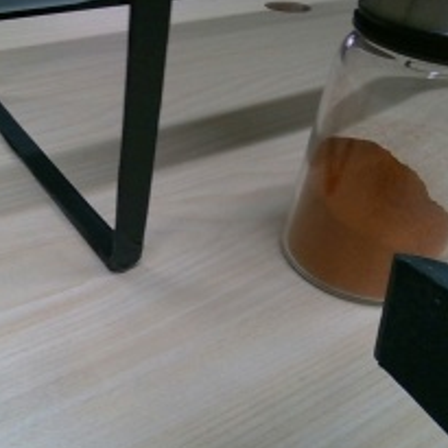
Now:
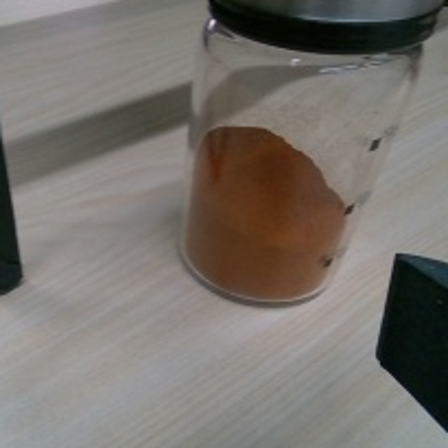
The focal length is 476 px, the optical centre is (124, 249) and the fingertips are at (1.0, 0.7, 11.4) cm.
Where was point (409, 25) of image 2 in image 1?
out of view
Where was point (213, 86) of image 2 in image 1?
[343, 95]
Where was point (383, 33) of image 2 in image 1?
out of view
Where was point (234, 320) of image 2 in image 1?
[339, 313]
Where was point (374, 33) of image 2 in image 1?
out of view
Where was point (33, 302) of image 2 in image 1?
[150, 282]
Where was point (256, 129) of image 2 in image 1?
[365, 141]
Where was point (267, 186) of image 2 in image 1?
[375, 193]
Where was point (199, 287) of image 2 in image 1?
[304, 281]
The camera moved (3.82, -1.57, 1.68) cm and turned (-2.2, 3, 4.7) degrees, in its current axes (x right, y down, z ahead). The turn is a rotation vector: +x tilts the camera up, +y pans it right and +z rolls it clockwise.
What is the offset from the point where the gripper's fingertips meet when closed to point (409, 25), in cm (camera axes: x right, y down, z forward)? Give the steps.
Match in image 1: out of view, so can't triangulate
Depth by eye ≈ 13.6 cm
Right of the camera = (x - centre x) × depth / focal length = (409 - 124) × 13.6 / 476 = 8.1 cm
Down from the camera = (y - centre y) × depth / focal length = (25 - 249) × 13.6 / 476 = -6.4 cm
Offset = (right, down, depth) - fingertips = (8.1, -6.4, 13.6) - (1.0, 0.7, 11.4) = (7.1, -7.1, 2.2) cm
Would the fingertips close on that exact spot? no
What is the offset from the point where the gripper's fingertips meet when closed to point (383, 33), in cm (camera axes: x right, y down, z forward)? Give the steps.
Match in image 1: out of view, so can't triangulate
Depth by eye ≈ 13.5 cm
Right of the camera = (x - centre x) × depth / focal length = (383 - 124) × 13.5 / 476 = 7.3 cm
Down from the camera = (y - centre y) × depth / focal length = (33 - 249) × 13.5 / 476 = -6.1 cm
Offset = (right, down, depth) - fingertips = (7.3, -6.1, 13.5) - (1.0, 0.7, 11.4) = (6.3, -6.8, 2.1) cm
Would the fingertips close on that exact spot? no
